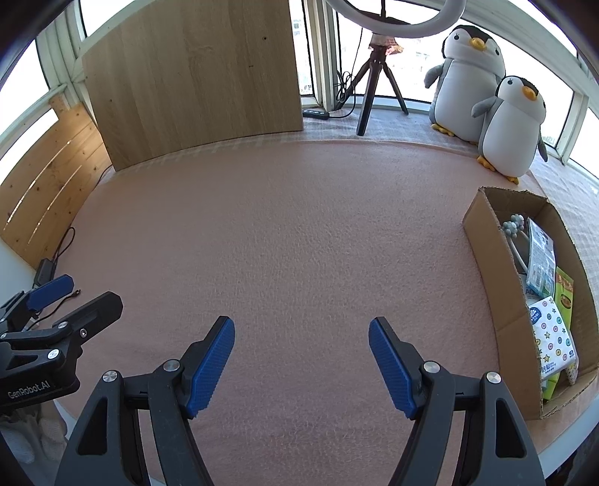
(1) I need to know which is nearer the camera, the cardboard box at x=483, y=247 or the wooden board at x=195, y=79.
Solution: The cardboard box
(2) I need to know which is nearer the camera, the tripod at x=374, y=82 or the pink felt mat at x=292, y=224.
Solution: The pink felt mat
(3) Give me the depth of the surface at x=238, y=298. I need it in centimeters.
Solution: 23.3cm
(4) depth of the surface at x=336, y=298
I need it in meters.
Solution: 0.222m
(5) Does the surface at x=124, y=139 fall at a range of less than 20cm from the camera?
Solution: No
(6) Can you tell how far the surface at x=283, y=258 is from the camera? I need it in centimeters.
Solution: 25.2cm
